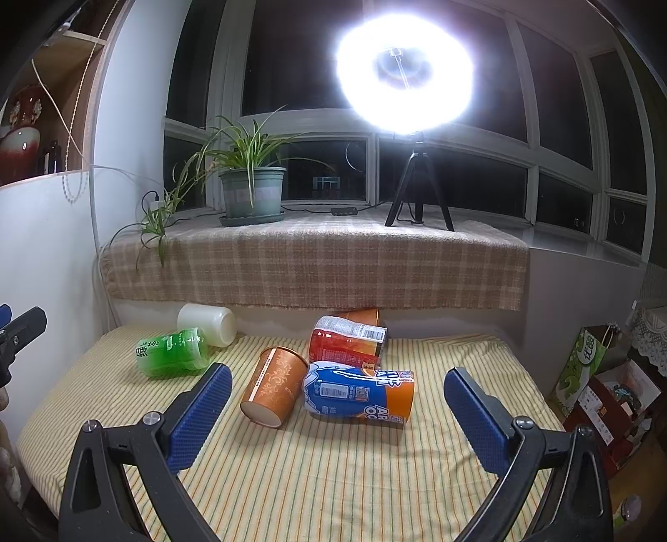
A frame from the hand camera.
open gripper how much for the orange patterned cup at (273, 385)? Round it.
Roughly 6 centimetres
For this image, determine the depth of the blue-and-orange cup at (358, 391). Round it.
Roughly 26 centimetres
